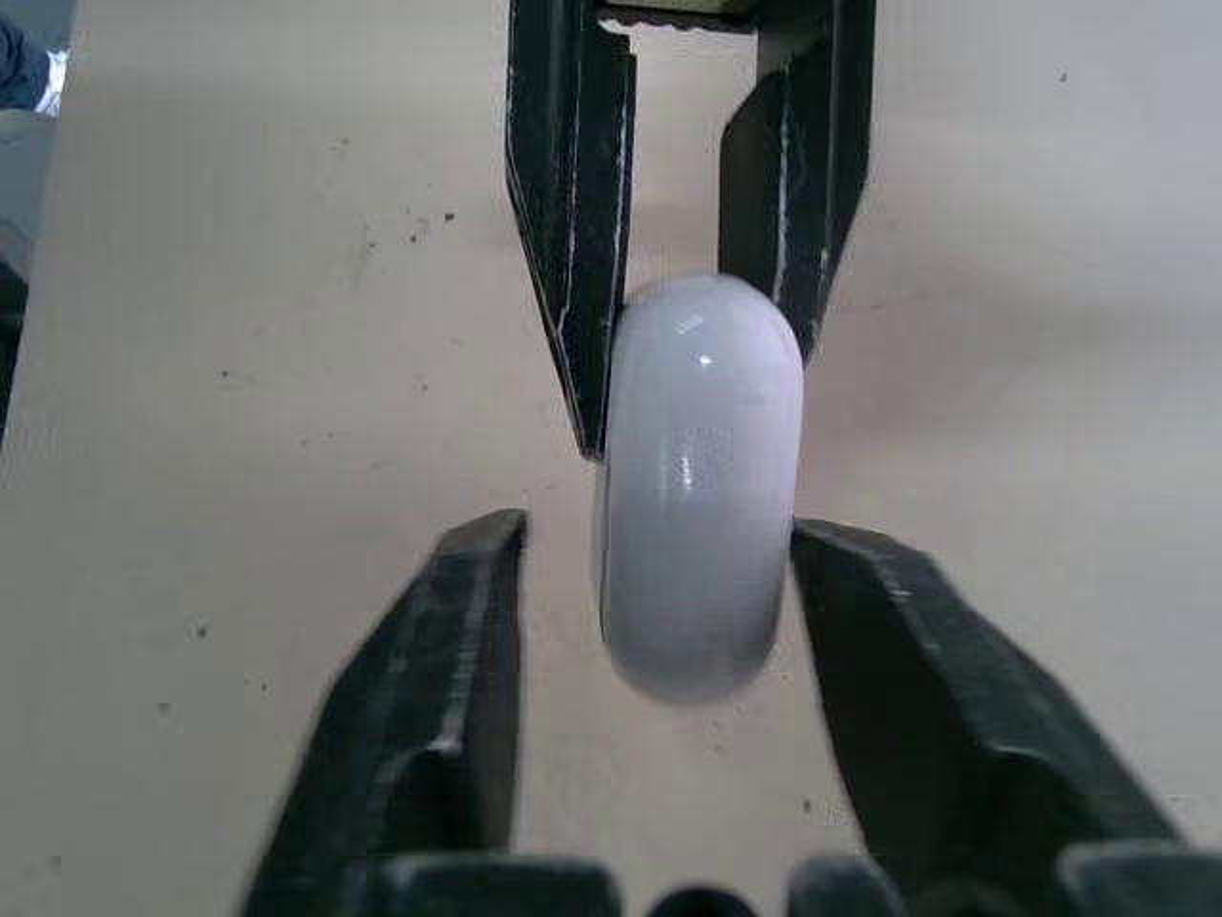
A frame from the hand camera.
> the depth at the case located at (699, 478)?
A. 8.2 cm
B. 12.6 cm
A. 8.2 cm
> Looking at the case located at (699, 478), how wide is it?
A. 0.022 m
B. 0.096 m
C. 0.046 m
A. 0.022 m
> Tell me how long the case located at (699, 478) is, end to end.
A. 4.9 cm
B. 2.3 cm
A. 4.9 cm
